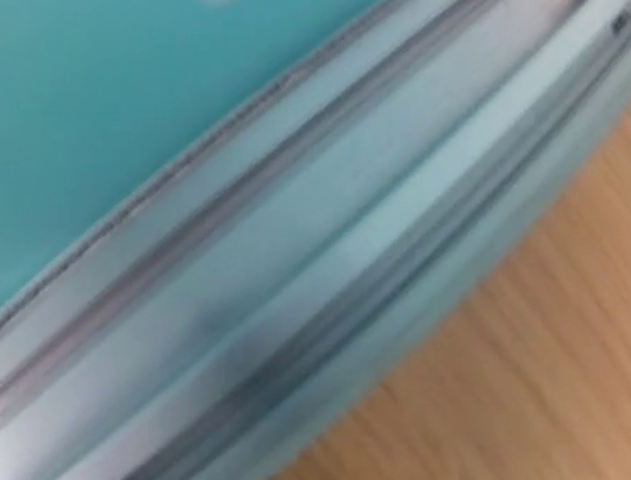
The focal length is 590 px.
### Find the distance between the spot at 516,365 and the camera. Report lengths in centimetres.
10.9 centimetres.

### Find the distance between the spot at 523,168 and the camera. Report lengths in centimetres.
11.5 centimetres.

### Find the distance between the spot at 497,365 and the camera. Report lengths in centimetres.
10.8 centimetres.

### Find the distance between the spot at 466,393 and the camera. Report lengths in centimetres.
10.6 centimetres.

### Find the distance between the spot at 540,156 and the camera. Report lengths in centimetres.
11.6 centimetres.

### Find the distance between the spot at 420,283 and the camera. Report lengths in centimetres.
10.8 centimetres.

